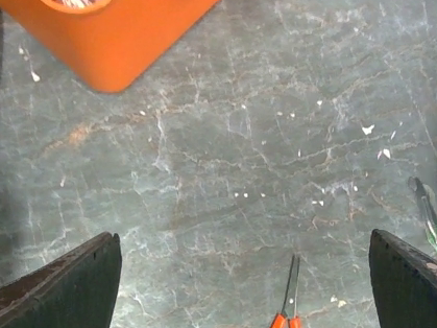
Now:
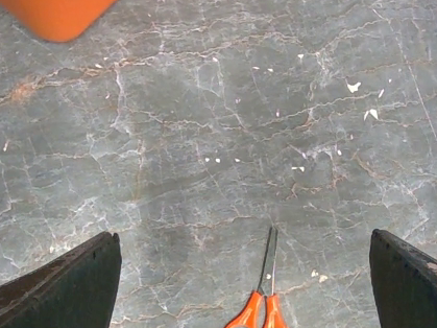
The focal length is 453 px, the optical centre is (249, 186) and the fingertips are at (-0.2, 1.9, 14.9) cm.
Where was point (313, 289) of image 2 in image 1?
[332, 313]
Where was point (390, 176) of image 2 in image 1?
[403, 209]
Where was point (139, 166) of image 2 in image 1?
[176, 200]
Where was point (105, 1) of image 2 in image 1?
[150, 57]
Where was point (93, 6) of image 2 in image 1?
[139, 62]
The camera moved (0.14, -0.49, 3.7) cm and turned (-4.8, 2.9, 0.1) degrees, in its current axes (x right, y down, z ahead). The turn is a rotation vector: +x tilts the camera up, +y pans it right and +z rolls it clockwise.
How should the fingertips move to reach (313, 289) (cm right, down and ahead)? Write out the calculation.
Match in image 1: (332, 313)
Lens distortion: small
Without the rotation = (332, 313) rotated by (4.8, -2.9, -0.1) degrees = (307, 272)
Parallax in y = 272 − 289 = -17 px
Pixels from centre = 272 − 186 = 86 px
Depth = (focal length × move down − pixels from centre × move ahead) / parallax = (453 × (-0.49) − 86 × 3.7) / (-17) = (-221.97 − 318.2) / (-17) = -540.17 / (-17) = 31.8 cm
Right of the camera = (x − centre x) × depth / focal length = (313 − 249) × 31.8 / 453 = 4.5 cm
Down from the camera = (y − centre y) × depth / focal length = (289 − 186) × 31.8 / 453 = 7.2 cm
From the fingertips = (right, down, depth) − fingertips = (4.5, 7.2, 31.8) − (-0.2, 1.9, 14.9) = (4.7, 5.3, 16.9) cm
Would closing now pinch that exact spot? no
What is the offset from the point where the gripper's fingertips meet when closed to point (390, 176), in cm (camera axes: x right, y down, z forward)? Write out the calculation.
Match in image 1: (403, 209)
Lens distortion: small
Without the rotation = (403, 209) rotated by (4.8, -2.9, -0.1) degrees = (378, 171)
Parallax in x = 378 − 390 = -12 px
Pixels from centre = 378 − 249 = 129 px
Depth = (focal length × move right − pixels from centre × move ahead) / parallax = (453 × 0.14 − 129 × 3.7) / (-12) = (63.42 − 477.3) / (-12) = -413.88 / (-12) = 34.5 cm
Right of the camera = (x − centre x) × depth / focal length = (390 − 249) × 34.5 / 453 = 10.7 cm
Down from the camera = (y − centre y) × depth / focal length = (176 − 186) × 34.5 / 453 = -0.8 cm
From the fingertips = (right, down, depth) − fingertips = (10.7, -0.8, 34.5) − (-0.2, 1.9, 14.9) = (10.9, -2.7, 19.6) cm
Would closing now pinch that exact spot? no
